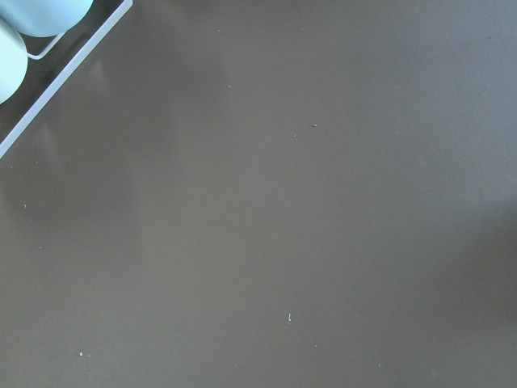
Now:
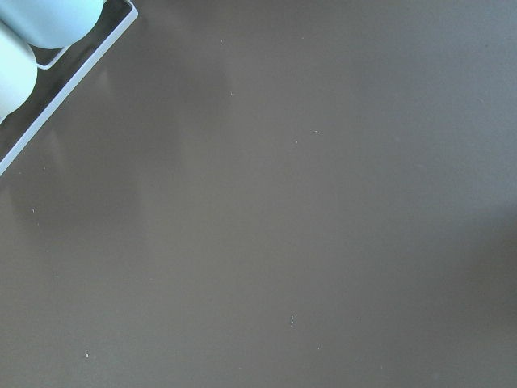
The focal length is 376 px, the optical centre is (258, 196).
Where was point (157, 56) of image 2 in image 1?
[152, 47]
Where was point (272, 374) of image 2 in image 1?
[270, 371]
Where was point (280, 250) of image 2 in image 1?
[279, 245]
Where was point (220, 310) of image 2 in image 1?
[218, 307]
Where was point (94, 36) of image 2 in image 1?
[88, 23]
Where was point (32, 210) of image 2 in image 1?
[24, 205]
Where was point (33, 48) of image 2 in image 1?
[23, 36]
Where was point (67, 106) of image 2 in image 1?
[59, 98]
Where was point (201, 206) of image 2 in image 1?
[198, 201]
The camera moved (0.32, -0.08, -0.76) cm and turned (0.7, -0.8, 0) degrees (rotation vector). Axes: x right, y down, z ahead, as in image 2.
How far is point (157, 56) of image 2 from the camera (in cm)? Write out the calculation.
Same point in image 1: (152, 47)
Lens distortion: small
Corrected for the turn = (152, 47) rotated by (-0.7, 0.8, 0) degrees = (158, 53)
Parallax in y = 53 - 56 = -3 px, too small to triangulate
Estimated depth: about 36.0 cm
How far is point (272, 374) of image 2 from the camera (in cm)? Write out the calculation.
Same point in image 1: (270, 371)
Lens distortion: small
Corrected for the turn = (270, 371) rotated by (-0.7, 0.8, 0) degrees = (275, 377)
Parallax in x = 275 - 272 = 3 px, too small to triangulate
Estimated depth: about 38.4 cm
